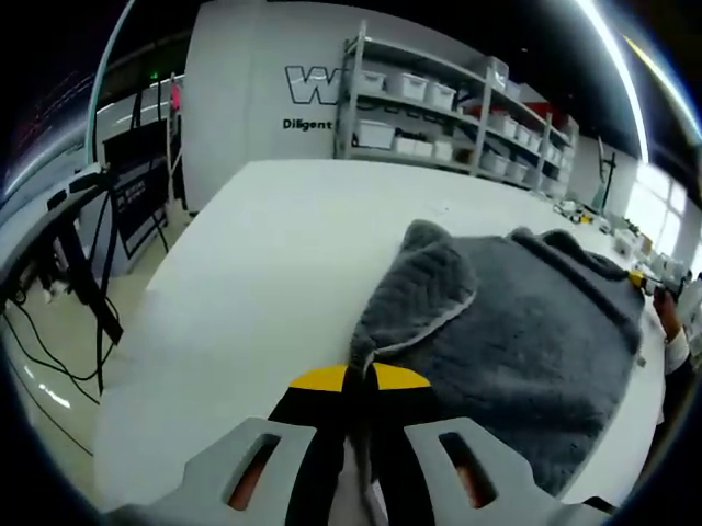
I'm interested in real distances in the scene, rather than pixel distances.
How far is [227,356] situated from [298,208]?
281mm

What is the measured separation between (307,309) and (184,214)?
2.631 metres

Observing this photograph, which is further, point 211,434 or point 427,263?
point 427,263

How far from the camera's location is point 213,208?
0.354m

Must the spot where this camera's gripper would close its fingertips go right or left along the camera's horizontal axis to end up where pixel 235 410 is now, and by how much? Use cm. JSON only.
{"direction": "left", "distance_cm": 6.7}

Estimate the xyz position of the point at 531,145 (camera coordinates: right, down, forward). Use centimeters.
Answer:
(254.1, -169.6, 230.8)

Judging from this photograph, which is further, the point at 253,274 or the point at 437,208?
the point at 437,208

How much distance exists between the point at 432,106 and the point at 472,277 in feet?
7.290

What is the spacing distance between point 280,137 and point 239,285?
243.7cm

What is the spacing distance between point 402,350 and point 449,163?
8.690ft

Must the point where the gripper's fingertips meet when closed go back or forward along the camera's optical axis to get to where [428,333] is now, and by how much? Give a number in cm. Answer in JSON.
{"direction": "forward", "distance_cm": 2.7}

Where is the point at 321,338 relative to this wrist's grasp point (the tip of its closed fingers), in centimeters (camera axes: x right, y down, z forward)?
(-2.1, 0.3, 3.5)

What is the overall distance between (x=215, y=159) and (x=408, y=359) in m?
2.597

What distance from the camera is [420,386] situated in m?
0.083

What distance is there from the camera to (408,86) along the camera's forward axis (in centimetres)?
159.1

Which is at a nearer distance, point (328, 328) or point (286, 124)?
point (328, 328)

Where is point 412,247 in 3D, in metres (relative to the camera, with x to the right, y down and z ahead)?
(0.056, -0.015, 0.222)

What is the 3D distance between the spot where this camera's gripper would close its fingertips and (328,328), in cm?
4.8

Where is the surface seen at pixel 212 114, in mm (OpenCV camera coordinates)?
(-1430, -1487, 1651)

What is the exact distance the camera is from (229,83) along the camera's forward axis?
5.066ft

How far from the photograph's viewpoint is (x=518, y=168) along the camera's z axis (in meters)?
2.553

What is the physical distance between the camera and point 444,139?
237.7 cm

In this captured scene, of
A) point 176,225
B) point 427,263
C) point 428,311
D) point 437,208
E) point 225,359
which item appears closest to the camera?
point 225,359

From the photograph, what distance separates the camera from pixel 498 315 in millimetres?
172

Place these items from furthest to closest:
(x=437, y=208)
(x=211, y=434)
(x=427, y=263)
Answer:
(x=437, y=208), (x=427, y=263), (x=211, y=434)

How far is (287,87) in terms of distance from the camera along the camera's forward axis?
5.979 ft

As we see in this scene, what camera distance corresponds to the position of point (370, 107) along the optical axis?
219.6 centimetres
